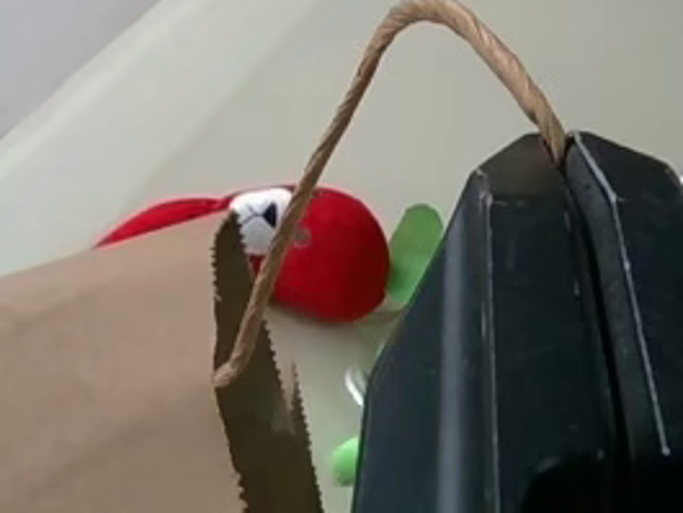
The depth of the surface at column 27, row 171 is 40 centimeters.
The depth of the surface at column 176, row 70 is 46 centimeters.
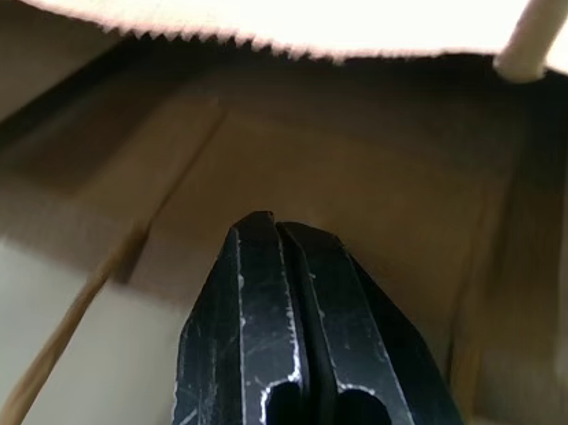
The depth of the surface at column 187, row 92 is 14 centimeters.
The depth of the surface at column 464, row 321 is 9 centimeters.
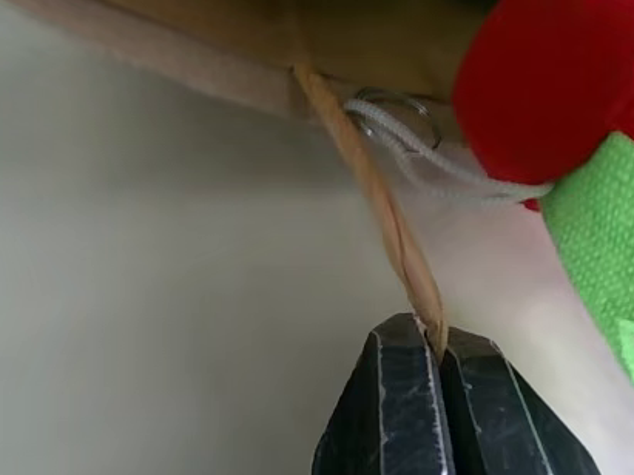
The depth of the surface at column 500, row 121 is 9 centimeters.
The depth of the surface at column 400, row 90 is 11 centimeters.
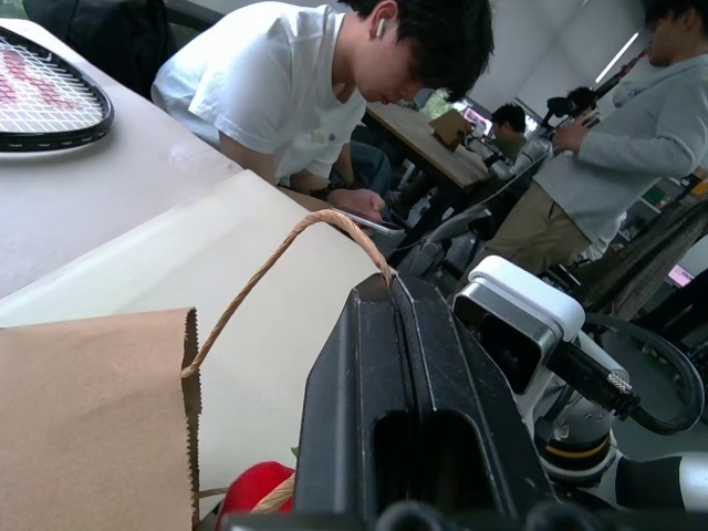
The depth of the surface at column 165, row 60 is 90 centimeters.
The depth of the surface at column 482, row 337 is 17 centimeters.
